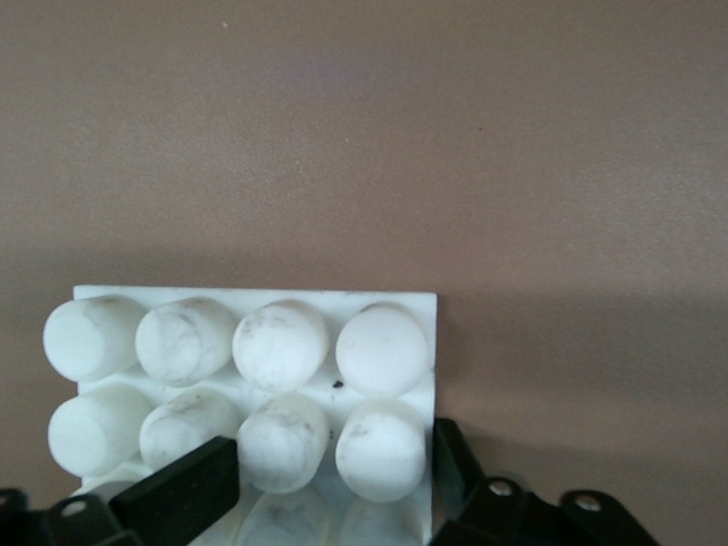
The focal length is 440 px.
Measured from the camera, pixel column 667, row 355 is 140 mm away.
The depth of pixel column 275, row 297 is 152 mm.
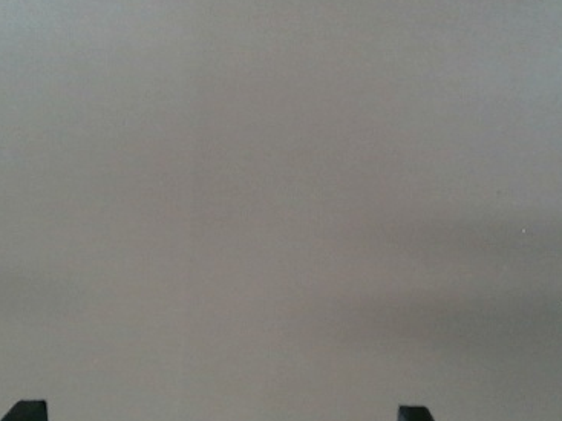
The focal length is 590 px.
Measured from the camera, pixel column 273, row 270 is 548 mm away.
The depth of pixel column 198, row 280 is 550 mm.
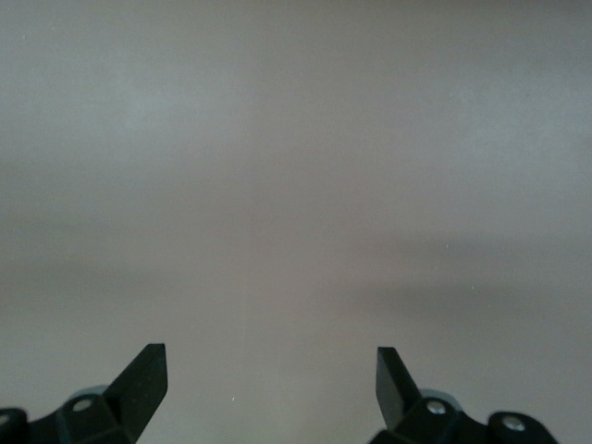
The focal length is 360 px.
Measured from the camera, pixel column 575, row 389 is 575 mm away.
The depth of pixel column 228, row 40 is 496 mm.
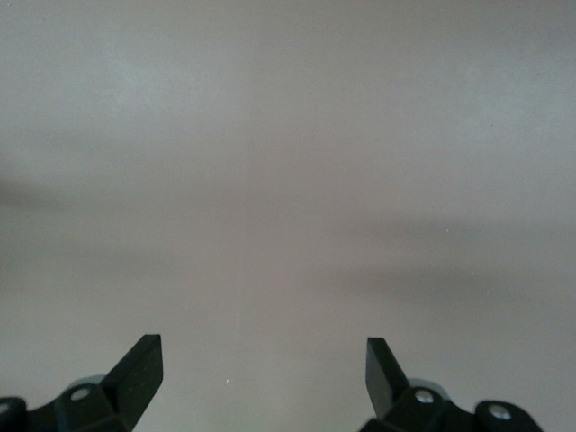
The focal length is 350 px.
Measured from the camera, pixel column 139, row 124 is 491 mm away.
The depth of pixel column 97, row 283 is 544 mm.
